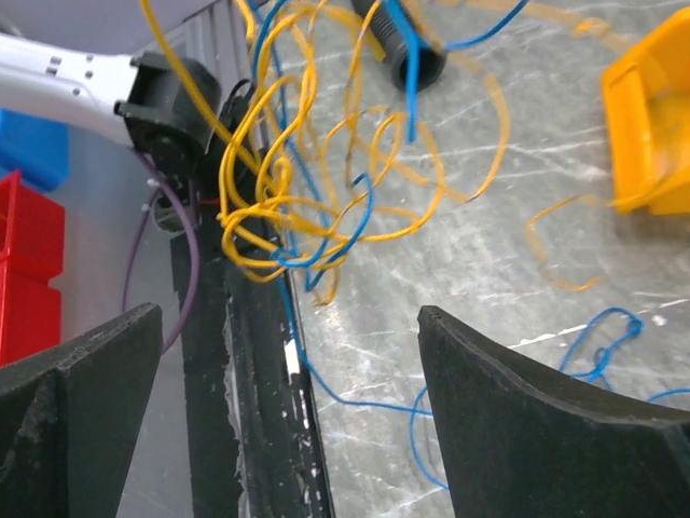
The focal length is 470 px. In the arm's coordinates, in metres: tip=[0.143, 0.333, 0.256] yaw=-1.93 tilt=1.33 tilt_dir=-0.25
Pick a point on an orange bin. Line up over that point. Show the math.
Orange bin: at (679, 83)
Spot straight below the gripper: (431, 407)
Error right in the image ≈ 0.210 m
Error up in the image ≈ 0.218 m
Image right, in the arm's axes = (cos(yaw), sin(yaw)) = (cos(-1.93), sin(-1.93)) = (-0.352, -0.936)
Image up, in the arm's axes = (-sin(yaw), cos(yaw)) = (0.936, -0.352)
Move = error right × image right + error up × image up = 0.210 × (-0.352, -0.936) + 0.218 × (0.936, -0.352) = (0.130, -0.273) m
Target = tip + move = (0.143, 0.333) + (0.130, -0.273) = (0.273, 0.060) m
Distance to move = √(0.130² + (-0.273)²) = 0.302 m
Lined up already (within 0.02 m)? 0.302 ≥ 0.02, so no
